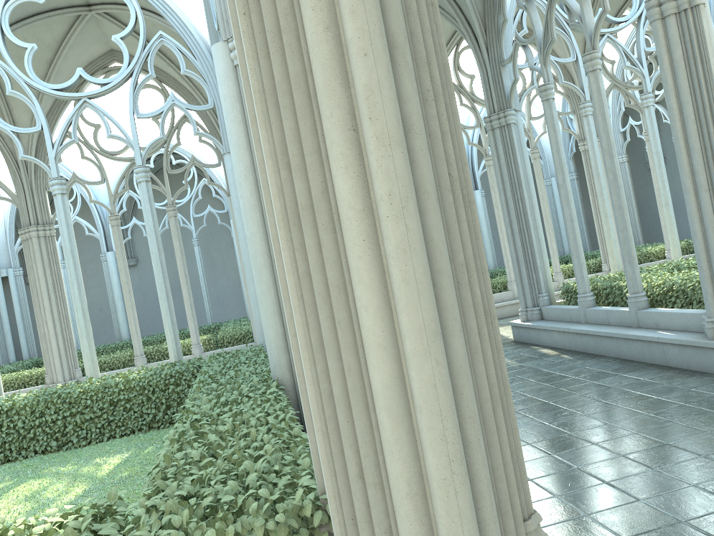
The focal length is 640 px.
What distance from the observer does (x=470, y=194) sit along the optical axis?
2.25 m

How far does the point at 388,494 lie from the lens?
6.62ft

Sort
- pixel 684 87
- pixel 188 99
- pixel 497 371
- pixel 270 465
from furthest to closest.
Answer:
pixel 188 99 → pixel 684 87 → pixel 270 465 → pixel 497 371

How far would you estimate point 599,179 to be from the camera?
11.6m

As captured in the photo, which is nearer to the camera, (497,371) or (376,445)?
(376,445)

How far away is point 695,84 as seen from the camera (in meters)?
6.64

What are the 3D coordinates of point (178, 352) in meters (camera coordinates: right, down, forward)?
(-2.85, 1.35, 10.17)

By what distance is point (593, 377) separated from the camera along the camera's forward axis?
25.0 ft

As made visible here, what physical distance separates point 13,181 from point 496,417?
1467 centimetres

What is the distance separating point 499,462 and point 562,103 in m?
24.8

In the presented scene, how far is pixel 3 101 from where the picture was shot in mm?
13387

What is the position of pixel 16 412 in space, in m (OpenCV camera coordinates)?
(-4.71, 2.00, 8.79)

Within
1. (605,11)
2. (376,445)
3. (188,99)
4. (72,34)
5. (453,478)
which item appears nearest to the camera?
(453,478)

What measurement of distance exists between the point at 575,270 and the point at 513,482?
810 centimetres

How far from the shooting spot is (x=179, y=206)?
75.4 feet

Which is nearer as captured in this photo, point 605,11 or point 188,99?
point 605,11

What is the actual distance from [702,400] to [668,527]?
272 cm

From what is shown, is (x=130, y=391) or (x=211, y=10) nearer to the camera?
(x=130, y=391)

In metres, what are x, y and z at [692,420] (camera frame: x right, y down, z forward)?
(2.85, 1.29, 5.40)

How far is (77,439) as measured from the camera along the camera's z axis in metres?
8.84

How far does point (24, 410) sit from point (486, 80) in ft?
29.7

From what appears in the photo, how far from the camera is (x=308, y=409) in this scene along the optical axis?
8.28 ft

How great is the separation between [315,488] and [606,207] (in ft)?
34.1
